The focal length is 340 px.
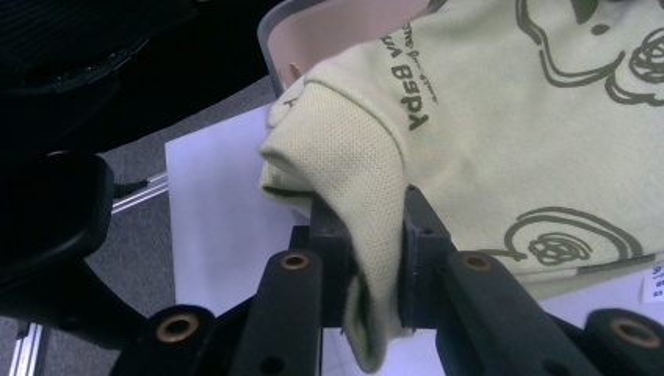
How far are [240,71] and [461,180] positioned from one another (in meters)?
1.057

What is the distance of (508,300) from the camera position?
0.060 metres

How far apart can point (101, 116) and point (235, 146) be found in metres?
0.970

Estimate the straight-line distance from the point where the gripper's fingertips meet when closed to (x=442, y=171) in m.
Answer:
0.042

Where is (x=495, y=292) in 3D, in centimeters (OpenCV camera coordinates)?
(3.1, 1.9, 6.2)

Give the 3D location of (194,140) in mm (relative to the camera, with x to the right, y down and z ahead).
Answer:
(-136, -49, 341)

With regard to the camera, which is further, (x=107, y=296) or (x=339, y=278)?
(x=107, y=296)

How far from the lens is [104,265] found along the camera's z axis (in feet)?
3.616

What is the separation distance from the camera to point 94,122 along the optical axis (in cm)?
105.7

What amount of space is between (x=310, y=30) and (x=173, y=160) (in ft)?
0.592

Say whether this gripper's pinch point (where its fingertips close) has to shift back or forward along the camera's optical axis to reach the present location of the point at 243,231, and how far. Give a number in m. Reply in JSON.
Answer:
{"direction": "forward", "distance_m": 0.162}

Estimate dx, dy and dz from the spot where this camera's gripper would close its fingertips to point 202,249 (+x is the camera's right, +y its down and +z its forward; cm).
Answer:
(-11.2, 4.1, 16.2)

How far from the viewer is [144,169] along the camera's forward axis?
1280 millimetres

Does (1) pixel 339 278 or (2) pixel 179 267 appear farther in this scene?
(2) pixel 179 267

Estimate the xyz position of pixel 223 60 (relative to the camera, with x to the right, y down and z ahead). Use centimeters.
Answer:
(-31.8, -38.0, 100.3)

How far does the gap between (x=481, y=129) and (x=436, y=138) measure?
1.8 centimetres

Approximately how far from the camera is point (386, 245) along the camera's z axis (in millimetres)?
79

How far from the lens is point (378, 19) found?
309 mm

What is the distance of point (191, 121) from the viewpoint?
1.336m

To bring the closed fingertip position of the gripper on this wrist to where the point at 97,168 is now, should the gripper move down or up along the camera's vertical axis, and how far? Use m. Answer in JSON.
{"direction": "up", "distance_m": 0.023}

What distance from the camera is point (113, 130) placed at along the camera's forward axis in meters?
1.110

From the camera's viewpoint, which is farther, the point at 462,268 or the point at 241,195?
the point at 241,195

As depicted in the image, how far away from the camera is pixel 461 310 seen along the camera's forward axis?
61mm

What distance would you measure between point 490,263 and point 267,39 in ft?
0.831

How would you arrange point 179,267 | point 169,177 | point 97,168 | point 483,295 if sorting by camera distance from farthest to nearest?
point 169,177 > point 179,267 > point 97,168 > point 483,295

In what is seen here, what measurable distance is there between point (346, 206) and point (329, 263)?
1.4cm

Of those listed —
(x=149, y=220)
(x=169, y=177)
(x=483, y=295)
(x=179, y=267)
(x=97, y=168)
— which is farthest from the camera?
(x=149, y=220)
